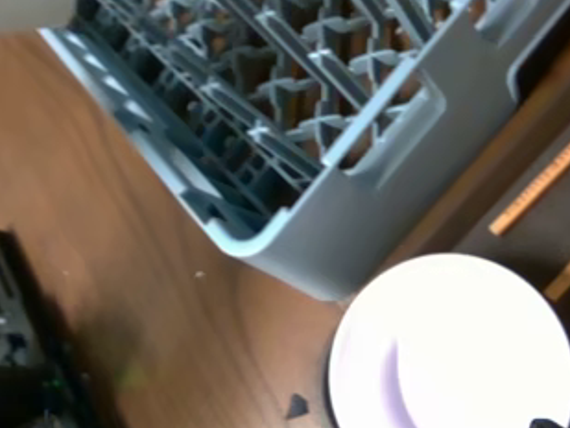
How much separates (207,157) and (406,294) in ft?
0.649

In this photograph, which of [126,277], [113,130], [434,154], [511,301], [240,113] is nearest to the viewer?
[511,301]

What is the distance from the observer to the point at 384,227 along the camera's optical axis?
1.145 feet

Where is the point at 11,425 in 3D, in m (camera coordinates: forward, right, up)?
(0.421, -0.197, -0.152)

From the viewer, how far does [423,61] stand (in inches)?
11.31

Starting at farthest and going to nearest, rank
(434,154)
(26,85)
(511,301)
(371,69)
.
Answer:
(26,85) → (371,69) → (434,154) → (511,301)

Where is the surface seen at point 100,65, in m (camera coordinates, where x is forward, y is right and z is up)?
(0.483, -0.147, 0.118)

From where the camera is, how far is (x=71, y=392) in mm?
456

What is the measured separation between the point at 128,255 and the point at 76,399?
121 millimetres

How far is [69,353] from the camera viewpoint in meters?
0.498

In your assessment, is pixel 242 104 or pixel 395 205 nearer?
pixel 395 205

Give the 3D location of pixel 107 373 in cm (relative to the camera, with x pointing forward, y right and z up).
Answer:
(47.1, -14.2, -12.8)

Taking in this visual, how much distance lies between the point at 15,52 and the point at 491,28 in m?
0.561

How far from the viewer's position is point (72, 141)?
1.909 feet

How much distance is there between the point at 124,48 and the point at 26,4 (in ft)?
0.792

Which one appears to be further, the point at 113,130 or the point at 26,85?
the point at 26,85

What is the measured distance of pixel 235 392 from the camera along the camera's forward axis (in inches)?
15.89

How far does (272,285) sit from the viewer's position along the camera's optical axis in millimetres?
413

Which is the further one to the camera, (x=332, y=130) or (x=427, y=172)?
(x=332, y=130)

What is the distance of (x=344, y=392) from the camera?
317 mm

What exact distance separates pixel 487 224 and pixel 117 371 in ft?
0.991

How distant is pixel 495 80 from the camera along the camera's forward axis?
1.079 feet

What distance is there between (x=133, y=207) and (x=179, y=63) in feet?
0.412
